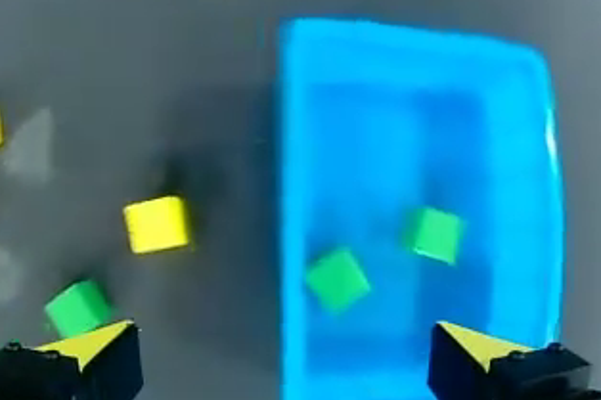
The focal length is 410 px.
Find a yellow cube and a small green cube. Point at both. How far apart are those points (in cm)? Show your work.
Yellow cube: at (157, 224), depth ≈ 23.4 cm
Small green cube: at (335, 276), depth ≈ 23.7 cm
Offset in the image plane ≈ 11.1 cm
Depth offset = 23.7 − 23.4 = 0.3 cm
Distance = √(offset in the image plane² + depth offset²) = √(11.1² + 0.3²) = 11.1 cm
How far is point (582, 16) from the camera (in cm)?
31.8
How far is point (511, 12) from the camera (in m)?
0.307
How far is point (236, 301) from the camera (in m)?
0.263
